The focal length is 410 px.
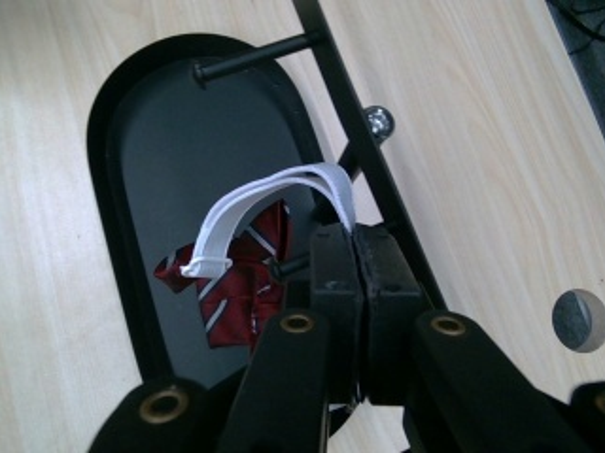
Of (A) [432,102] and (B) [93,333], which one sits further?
(A) [432,102]

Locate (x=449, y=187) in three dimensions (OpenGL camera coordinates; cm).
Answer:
(11.8, 3.1, -33.0)

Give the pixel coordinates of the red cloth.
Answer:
(233, 274)

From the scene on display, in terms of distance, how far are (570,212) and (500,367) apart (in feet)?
1.113

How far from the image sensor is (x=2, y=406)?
27.4cm

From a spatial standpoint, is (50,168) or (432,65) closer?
(50,168)

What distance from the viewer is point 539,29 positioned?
364mm

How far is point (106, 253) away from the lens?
296 millimetres

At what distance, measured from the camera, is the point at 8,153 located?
0.989 feet

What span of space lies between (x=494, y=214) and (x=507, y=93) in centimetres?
10.9

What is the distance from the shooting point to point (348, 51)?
34.0cm

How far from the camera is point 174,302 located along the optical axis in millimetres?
293

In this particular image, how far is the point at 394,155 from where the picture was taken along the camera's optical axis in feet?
1.083

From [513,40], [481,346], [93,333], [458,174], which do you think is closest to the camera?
[481,346]

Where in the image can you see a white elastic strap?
(216, 227)

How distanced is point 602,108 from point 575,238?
1125 mm

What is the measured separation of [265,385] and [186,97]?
11.82 inches

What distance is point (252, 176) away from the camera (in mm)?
312

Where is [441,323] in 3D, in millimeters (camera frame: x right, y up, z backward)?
(25, -17, -73)
